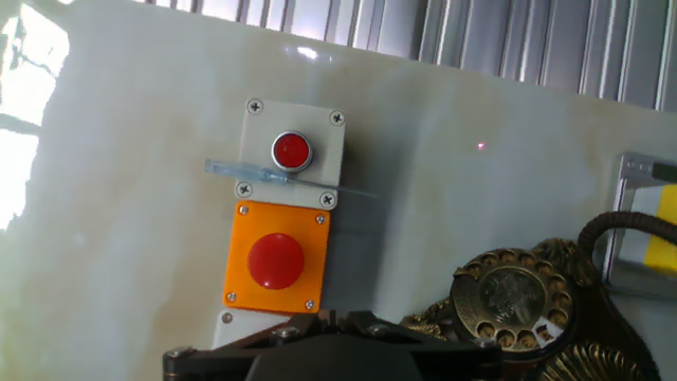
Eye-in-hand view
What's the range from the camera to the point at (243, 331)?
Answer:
Approximately 0.34 metres.
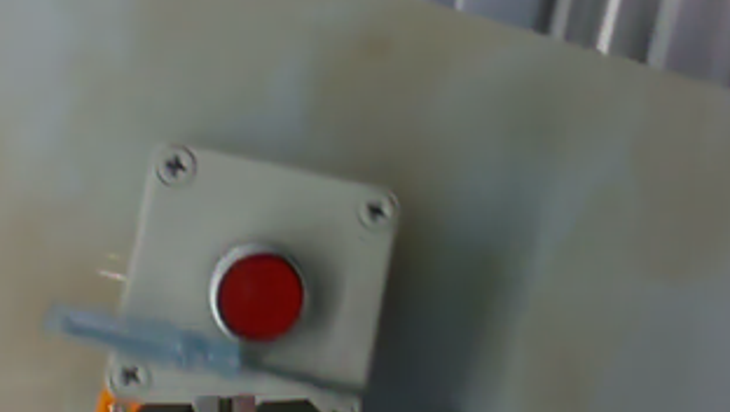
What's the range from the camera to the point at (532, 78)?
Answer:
Approximately 0.40 metres.
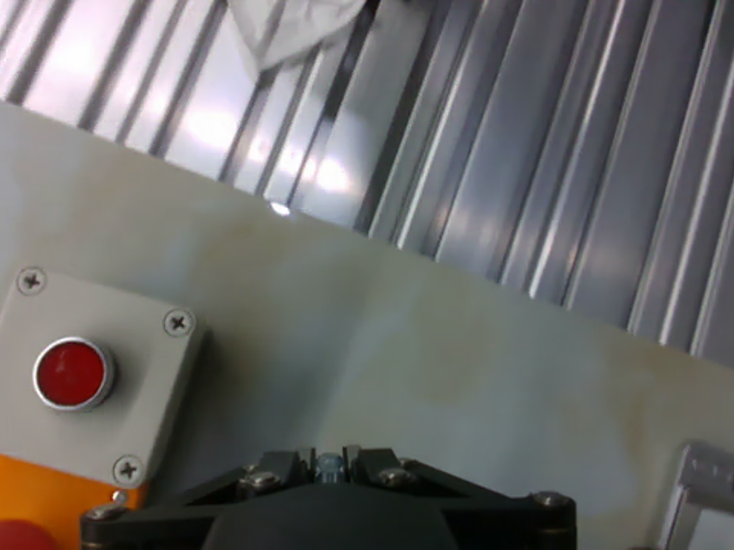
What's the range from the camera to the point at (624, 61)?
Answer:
Approximately 0.42 metres.
